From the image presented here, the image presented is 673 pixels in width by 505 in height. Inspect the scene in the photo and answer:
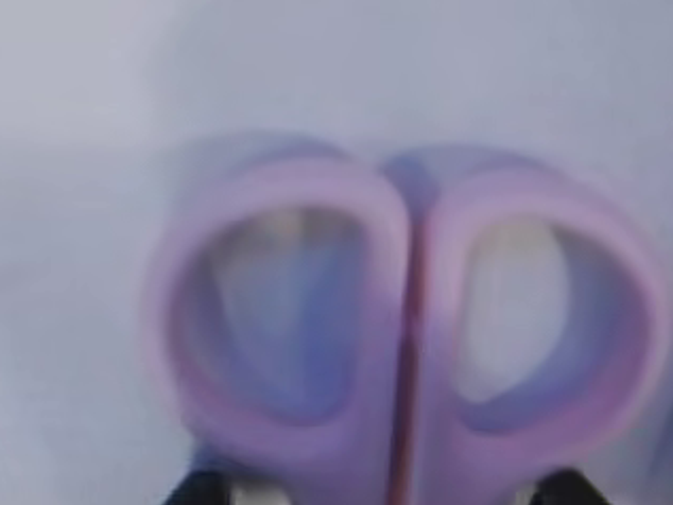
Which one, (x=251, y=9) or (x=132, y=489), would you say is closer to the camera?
(x=251, y=9)

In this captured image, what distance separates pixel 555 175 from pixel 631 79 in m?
0.011

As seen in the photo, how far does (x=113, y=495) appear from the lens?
11.9 centimetres

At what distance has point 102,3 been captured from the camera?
0.315ft

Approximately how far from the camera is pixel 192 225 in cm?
10.4

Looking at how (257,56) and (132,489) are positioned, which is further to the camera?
(132,489)

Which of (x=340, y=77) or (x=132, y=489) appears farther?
(x=132, y=489)

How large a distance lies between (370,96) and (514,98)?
0.045 ft

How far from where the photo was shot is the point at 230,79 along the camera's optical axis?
99mm

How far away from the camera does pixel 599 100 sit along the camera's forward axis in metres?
0.099

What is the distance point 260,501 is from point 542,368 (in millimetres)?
36

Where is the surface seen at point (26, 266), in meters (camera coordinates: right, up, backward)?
(-0.031, -0.001, -0.107)

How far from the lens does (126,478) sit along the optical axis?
11.8 cm

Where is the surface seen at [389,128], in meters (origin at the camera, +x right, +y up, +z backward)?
(0.005, 0.012, -0.100)

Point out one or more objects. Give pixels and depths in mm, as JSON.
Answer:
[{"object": "scissors", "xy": [391, 346], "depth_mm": 105}]

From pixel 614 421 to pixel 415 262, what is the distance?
28mm

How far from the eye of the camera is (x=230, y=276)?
0.351 feet

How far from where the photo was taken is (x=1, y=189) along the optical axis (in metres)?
0.104
